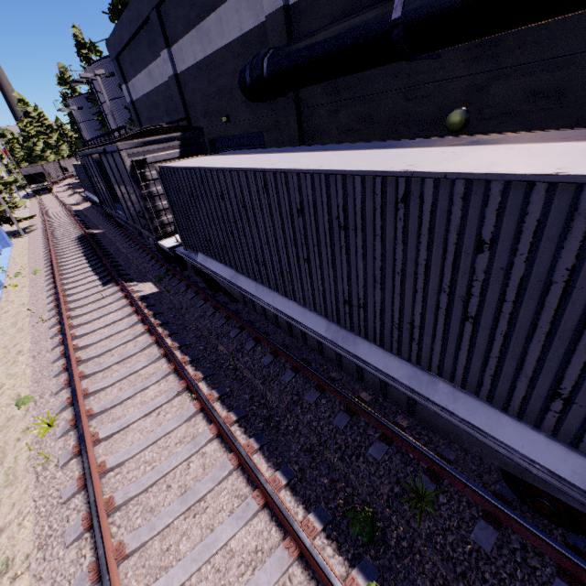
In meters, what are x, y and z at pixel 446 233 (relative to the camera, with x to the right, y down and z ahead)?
(1.47, -0.57, 2.81)

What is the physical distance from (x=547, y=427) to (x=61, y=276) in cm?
1676

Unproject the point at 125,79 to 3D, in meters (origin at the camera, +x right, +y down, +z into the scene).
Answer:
(-11.67, -14.94, 20.47)

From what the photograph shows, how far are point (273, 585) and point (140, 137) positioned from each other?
11.7 m

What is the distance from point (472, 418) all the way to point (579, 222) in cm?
228

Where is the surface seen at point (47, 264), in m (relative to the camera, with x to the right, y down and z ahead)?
(-13.16, -1.54, 15.68)

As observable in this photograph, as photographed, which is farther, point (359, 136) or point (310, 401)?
point (359, 136)

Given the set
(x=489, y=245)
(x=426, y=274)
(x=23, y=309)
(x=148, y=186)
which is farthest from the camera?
(x=23, y=309)

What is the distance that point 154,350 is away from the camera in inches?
310

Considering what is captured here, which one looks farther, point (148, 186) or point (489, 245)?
point (148, 186)

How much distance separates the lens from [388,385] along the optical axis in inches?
172

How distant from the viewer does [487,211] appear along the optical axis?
245cm

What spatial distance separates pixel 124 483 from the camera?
486cm

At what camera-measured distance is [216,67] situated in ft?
39.8

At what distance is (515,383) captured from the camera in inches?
114

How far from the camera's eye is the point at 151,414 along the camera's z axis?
604 centimetres

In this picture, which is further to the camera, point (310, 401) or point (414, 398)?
point (310, 401)

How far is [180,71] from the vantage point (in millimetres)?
14453

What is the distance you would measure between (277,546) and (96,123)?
183ft

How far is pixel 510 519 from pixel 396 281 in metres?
3.29

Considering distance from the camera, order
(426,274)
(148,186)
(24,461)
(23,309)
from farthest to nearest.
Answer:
1. (23,309)
2. (148,186)
3. (24,461)
4. (426,274)

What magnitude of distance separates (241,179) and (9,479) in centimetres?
690

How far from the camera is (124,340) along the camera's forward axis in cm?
836
